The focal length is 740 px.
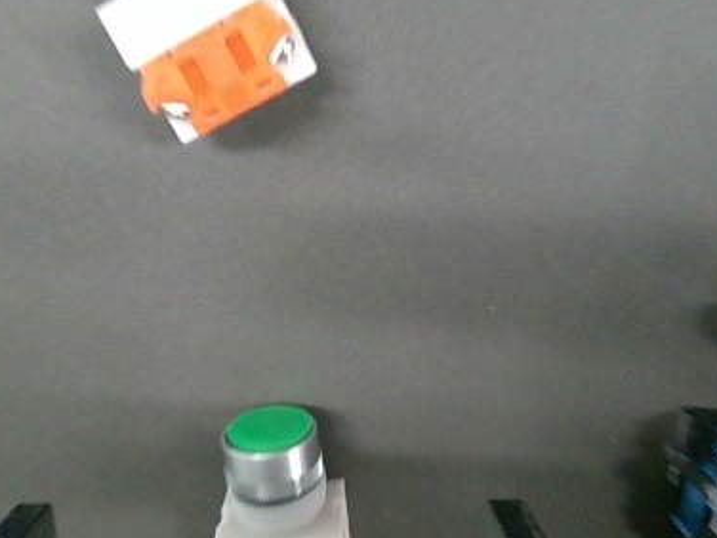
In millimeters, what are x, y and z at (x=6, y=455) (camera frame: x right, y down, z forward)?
(-108, 57, 220)

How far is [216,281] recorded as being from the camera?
0.673 ft

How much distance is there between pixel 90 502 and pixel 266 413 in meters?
0.066

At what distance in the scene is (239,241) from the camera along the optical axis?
20.2 centimetres

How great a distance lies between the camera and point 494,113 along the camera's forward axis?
0.634ft

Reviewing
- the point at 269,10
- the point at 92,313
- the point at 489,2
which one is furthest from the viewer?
the point at 92,313

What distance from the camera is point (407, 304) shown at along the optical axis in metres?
0.208

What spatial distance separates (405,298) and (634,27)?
0.298ft

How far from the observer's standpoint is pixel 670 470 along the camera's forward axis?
224 millimetres

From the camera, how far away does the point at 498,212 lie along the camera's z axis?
20.1cm

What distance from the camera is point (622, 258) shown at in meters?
0.206

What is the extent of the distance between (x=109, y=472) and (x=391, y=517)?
3.46 inches

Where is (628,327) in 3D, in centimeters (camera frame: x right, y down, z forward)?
(7.6, 1.6, 21.2)

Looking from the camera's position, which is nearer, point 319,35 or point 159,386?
point 319,35

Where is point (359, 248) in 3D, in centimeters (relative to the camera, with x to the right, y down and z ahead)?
(0.0, -0.5, 20.3)

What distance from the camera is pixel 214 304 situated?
0.680ft

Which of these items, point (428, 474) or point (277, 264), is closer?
point (277, 264)

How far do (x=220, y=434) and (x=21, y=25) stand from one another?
12.5cm

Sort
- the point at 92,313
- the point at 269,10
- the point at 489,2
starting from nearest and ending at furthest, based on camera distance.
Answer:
the point at 269,10, the point at 489,2, the point at 92,313

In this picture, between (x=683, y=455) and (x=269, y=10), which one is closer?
(x=269, y=10)

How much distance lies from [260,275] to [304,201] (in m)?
0.024

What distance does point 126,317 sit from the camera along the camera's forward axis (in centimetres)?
20.8

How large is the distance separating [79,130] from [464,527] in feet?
0.533
